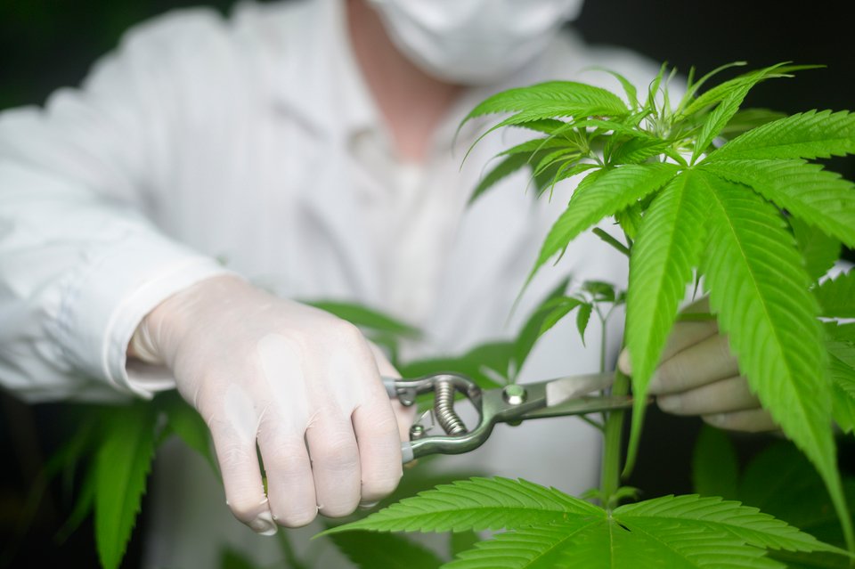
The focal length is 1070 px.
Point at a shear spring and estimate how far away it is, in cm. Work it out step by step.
Pixel: (447, 409)
Edge pixels: (439, 381), (454, 434)
Apparent size = √((454 − 439)² + (434 − 381)²) = 55 px
Physical size ≈ 2.6 cm
Distance = focal length × physical size ÷ apparent size = 1070 × 2.6 ÷ 55 = 50.6 cm
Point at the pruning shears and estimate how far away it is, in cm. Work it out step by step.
Pixel: (493, 407)
Edge pixels: (390, 396), (629, 396)
Apparent size = 629 − 390 = 239 px
Physical size ≈ 11.5 cm
Distance = focal length × physical size ÷ apparent size = 1070 × 11.5 ÷ 239 = 51.5 cm
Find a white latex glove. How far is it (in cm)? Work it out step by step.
Pixel: (281, 399)
Edge pixels: (177, 295), (380, 498)
Apparent size = √((380 − 177)² + (498 − 295)²) = 287 px
Physical size ≈ 14.2 cm
Distance = focal length × physical size ÷ apparent size = 1070 × 14.2 ÷ 287 = 52.9 cm
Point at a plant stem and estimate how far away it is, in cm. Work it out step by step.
Pixel: (614, 446)
Edge pixels: (606, 508), (619, 371)
Apparent size = √((619 − 606)² + (508 − 371)²) = 138 px
Physical size ≈ 6.3 cm
Distance = focal length × physical size ÷ apparent size = 1070 × 6.3 ÷ 138 = 48.8 cm
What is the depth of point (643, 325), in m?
0.366
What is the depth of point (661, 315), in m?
0.367
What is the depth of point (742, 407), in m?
0.531
